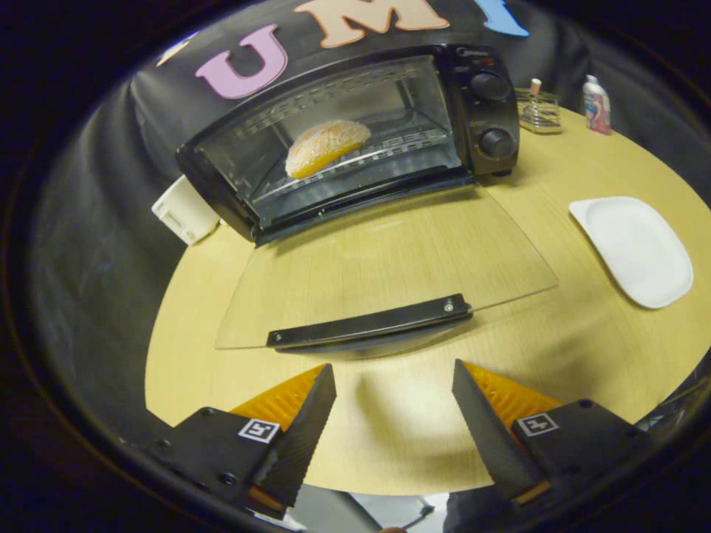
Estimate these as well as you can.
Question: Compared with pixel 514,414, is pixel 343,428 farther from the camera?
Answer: yep

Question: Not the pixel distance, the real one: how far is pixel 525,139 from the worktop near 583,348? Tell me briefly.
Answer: 395 mm

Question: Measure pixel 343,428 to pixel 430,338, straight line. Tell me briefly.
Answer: Around 110 mm.

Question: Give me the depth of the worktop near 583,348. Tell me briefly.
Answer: About 107 mm from the camera.

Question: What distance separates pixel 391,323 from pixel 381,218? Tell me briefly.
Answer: Straight line: 166 mm.

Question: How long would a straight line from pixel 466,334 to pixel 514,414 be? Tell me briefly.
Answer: That's roughly 97 mm.

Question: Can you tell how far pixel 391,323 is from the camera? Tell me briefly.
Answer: Roughly 140 mm.

